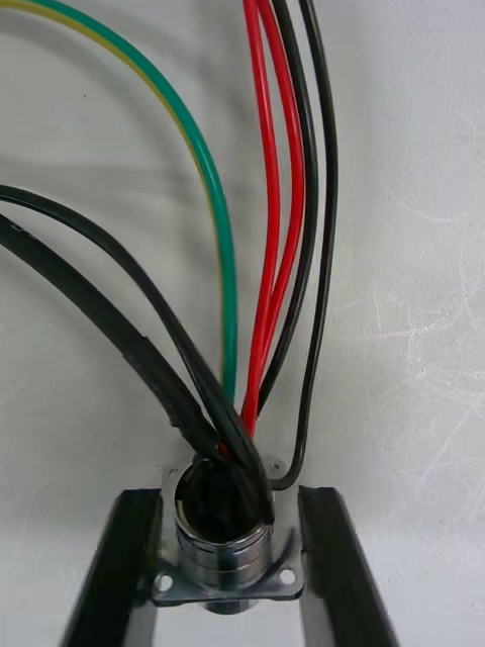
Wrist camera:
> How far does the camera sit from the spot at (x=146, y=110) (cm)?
It's 8.8 centimeters away.
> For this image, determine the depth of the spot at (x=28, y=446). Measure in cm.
Roughly 11.0 centimeters.
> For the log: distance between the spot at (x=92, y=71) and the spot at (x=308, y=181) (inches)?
2.1 inches or so.
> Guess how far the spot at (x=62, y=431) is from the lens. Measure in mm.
I'd say 109 millimeters.
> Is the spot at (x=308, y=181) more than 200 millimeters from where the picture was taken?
nope
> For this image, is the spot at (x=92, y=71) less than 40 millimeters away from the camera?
nope
